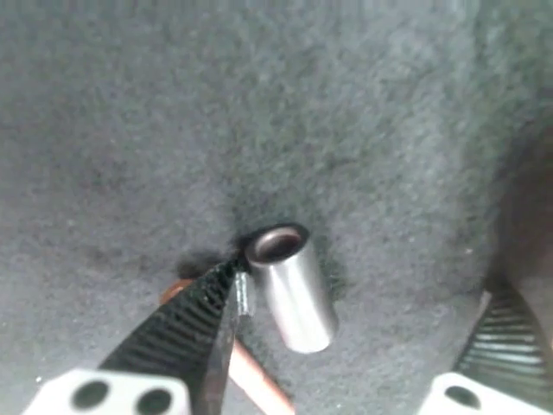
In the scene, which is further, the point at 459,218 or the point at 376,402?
the point at 376,402

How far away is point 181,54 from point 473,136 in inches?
3.11

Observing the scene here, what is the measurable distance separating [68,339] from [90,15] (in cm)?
12.6

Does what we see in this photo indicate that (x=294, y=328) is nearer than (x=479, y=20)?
No

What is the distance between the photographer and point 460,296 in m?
0.133

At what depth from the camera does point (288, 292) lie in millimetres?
119

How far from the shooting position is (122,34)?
0.322 ft

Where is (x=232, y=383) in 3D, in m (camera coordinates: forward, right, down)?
(0.168, -0.017, 0.077)

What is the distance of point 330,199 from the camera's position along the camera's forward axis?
0.118 metres

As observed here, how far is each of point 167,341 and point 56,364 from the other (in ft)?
0.364

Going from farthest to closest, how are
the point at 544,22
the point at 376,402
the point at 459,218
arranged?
the point at 376,402, the point at 459,218, the point at 544,22

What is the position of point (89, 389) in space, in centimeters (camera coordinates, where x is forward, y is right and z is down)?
(7.5, -3.5, 3.6)

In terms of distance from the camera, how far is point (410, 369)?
0.153 metres

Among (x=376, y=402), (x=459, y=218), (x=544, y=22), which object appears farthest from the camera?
(x=376, y=402)

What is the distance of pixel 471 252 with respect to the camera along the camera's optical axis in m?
0.124

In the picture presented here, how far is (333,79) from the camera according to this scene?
0.100 meters

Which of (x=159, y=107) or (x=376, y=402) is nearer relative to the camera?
(x=159, y=107)

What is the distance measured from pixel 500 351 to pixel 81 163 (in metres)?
0.123

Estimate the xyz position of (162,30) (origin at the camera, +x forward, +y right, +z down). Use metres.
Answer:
(0.097, -0.027, -0.042)

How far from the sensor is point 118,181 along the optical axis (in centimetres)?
12.1

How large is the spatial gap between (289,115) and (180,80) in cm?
3.0

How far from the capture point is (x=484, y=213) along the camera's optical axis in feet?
0.382

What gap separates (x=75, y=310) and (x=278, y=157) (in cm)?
10.3
